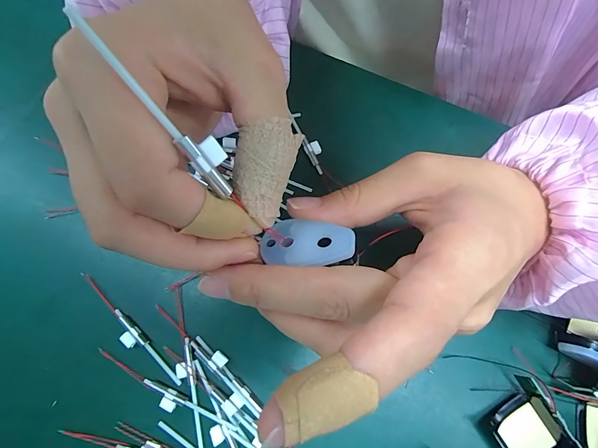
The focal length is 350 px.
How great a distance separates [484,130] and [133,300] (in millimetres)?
258

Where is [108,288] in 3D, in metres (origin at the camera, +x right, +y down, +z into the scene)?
(-0.120, 0.041, 0.217)

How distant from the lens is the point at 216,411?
7.66 inches

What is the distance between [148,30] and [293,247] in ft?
0.274

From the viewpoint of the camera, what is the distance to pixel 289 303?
11.8 centimetres

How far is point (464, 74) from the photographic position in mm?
231

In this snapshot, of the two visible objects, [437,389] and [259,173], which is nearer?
[259,173]

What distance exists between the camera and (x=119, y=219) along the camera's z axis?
0.342ft

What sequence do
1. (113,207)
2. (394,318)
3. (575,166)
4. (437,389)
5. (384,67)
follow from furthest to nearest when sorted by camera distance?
(384,67)
(437,389)
(575,166)
(113,207)
(394,318)

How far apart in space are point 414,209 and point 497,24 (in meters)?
0.132

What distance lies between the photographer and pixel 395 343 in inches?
3.05

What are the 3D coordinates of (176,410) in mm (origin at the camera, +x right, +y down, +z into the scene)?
(-70, 106, 196)

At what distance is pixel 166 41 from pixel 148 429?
197 mm

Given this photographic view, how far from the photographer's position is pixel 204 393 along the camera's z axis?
0.198 metres

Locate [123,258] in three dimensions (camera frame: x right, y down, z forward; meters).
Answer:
(-0.114, 0.022, 0.224)

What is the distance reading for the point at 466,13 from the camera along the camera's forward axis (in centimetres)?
19.5

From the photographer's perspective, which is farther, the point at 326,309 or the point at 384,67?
the point at 384,67

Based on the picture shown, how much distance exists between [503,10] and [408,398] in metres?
0.218

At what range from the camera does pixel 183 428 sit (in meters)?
0.194

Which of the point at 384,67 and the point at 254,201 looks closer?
the point at 254,201

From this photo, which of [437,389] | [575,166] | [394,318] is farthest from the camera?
[437,389]

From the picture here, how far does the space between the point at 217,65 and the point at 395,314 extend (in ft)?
0.307

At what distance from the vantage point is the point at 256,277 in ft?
0.395
